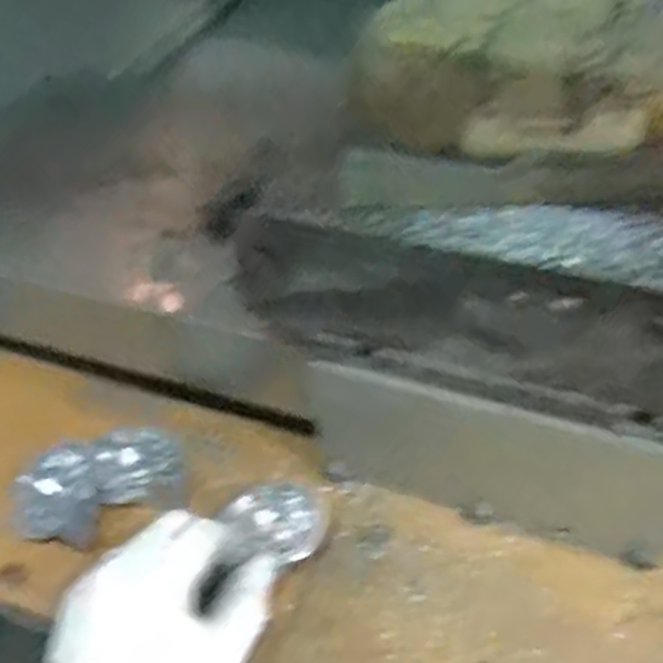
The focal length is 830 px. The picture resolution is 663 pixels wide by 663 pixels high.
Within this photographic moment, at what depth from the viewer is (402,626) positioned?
0.433m

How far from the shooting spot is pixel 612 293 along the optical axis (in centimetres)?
35.6

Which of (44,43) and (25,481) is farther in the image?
(44,43)

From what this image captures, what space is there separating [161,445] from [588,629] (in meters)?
0.288

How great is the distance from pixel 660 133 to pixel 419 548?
0.259m

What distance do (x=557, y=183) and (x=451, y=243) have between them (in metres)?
0.060

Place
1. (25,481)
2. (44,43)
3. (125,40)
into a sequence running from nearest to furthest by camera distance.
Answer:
(25,481), (44,43), (125,40)

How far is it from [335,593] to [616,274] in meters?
0.229

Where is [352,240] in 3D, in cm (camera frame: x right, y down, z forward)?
(1.0, -4.3, 39.6)

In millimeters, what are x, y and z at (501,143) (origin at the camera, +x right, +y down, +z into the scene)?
(79, -87, 386)

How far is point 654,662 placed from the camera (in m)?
0.417

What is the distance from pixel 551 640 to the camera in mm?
427

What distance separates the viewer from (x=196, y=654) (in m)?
0.396

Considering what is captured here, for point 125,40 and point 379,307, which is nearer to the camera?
point 379,307

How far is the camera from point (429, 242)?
1.235ft

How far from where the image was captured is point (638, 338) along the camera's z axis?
0.366 m

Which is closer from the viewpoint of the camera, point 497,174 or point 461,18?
point 497,174

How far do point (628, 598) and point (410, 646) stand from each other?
12.7 cm

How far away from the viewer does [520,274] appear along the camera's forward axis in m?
0.368

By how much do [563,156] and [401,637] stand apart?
0.835ft

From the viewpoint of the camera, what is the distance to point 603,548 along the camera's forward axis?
0.473m

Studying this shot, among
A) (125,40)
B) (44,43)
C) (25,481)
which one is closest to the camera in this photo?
(25,481)

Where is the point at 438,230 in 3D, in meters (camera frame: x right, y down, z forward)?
(0.049, -0.046, 0.380)
